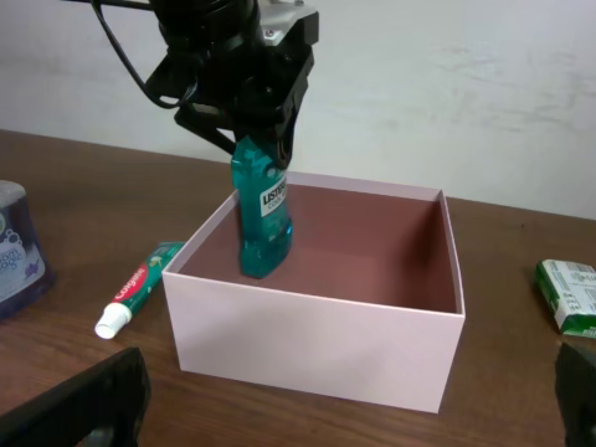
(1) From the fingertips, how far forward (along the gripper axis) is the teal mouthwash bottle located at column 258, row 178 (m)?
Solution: 0.249 m.
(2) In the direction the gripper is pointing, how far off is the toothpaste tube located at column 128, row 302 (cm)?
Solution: 20.6 cm.
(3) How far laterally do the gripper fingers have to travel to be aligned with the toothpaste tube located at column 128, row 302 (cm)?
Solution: 18.1 cm to the left.
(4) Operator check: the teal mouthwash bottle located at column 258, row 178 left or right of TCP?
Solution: Left.
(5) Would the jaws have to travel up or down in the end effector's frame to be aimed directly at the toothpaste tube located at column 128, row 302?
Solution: Down.
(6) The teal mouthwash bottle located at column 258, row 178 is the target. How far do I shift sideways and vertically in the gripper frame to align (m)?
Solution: 0.071 m to the left, then 0.035 m down.
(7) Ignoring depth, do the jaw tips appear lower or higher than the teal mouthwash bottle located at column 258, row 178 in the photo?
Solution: Lower.
